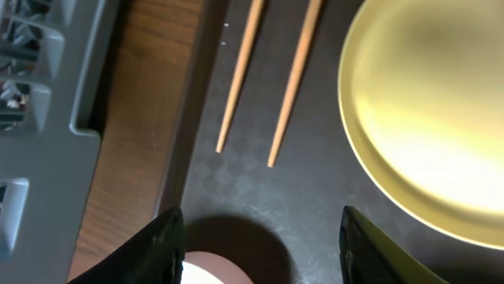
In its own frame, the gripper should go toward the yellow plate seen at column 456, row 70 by 12.4 cm to the right and 1.7 cm up.
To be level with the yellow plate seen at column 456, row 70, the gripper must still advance 12.1 cm.
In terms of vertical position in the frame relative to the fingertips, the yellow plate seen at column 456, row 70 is further up.
